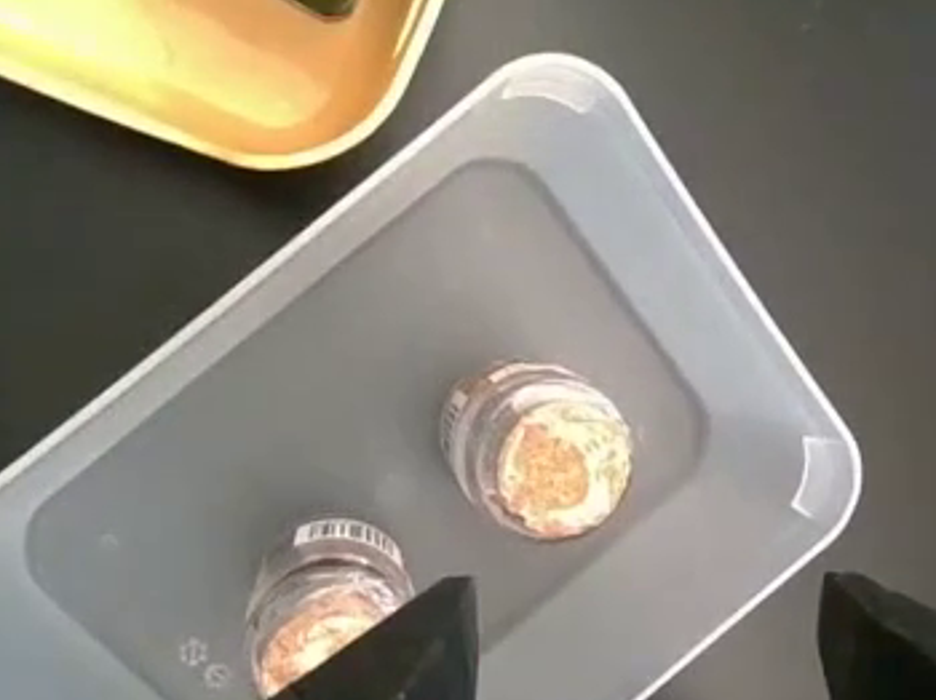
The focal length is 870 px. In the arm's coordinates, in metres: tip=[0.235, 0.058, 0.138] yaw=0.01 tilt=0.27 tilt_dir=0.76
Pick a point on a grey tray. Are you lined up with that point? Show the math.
Grey tray: at (381, 418)
Spot straight below the gripper: (536, 490)
Gap right in the picture ≈ -0.034 m
Gap up in the picture ≈ 0.010 m
Picture right, in the arm's axes = (cos(yaw), sin(yaw)) = (cos(0.01), sin(0.01)) = (1.000, 0.010)
Picture up, in the arm's axes = (-sin(yaw), cos(yaw)) = (-0.010, 1.000)
Move = gap right * picture right + gap up * picture up = -0.034 * (1.000, 0.010) + 0.010 * (-0.010, 1.000) = (-0.034, 0.010) m
Goal = tip + move = (0.235, 0.058) + (-0.034, 0.010) = (0.201, 0.068) m
Distance to move = sqrt((-0.034)^2 + 0.010^2) = 0.035 m
Lined up (within 0.02 m)? 0.035 >= 0.02, so no
